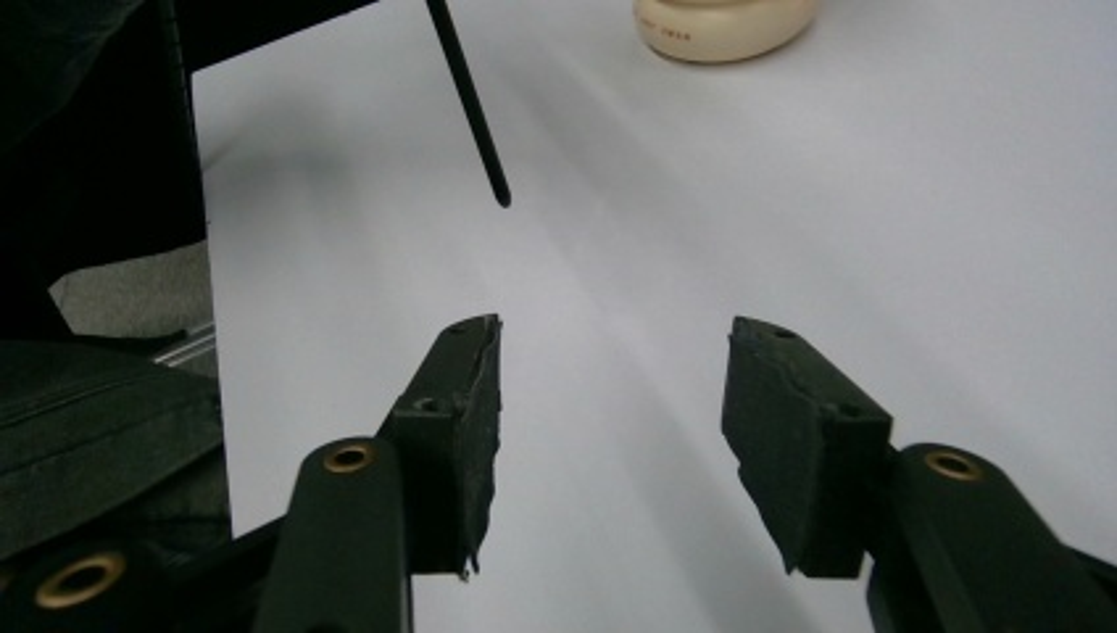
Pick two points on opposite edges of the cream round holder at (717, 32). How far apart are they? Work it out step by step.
True size: about 8.5 cm
Edges: (641, 32), (802, 32)
Size in pixels = 802 - 641 = 161 px
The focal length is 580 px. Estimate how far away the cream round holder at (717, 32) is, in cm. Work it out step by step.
Depth = focal length * true size / size in pixels = 580 * 8.5 / 161 = 30.6 cm
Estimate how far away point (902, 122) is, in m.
0.259
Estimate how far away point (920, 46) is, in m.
0.289
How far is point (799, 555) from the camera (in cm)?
7.5
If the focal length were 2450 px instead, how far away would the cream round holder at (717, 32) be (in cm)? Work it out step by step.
Depth = focal length * true size / size in pixels = 2450 * 8.5 / 161 = 129.3 cm
